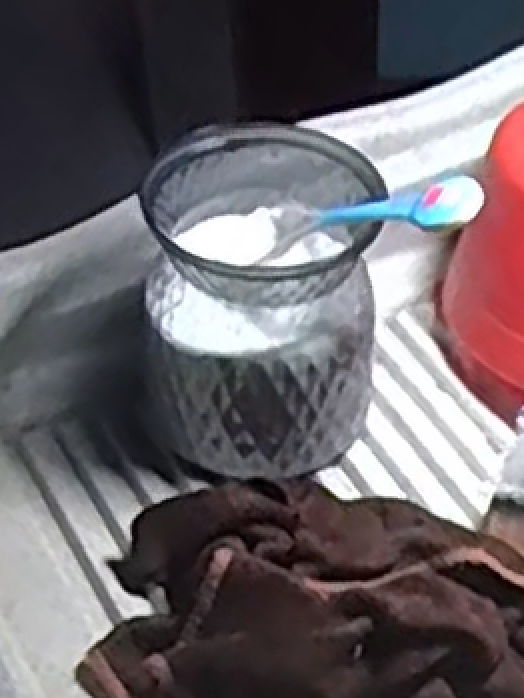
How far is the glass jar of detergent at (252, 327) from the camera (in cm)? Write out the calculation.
Endpoints: (261, 124), (261, 478)
True size: about 15.8 cm
Apparent size = 478 - 124 = 354 px
Focal length: about 1290 px
Distance = focal length * true size / apparent size = 1290 * 15.8 / 354 = 57.6 cm
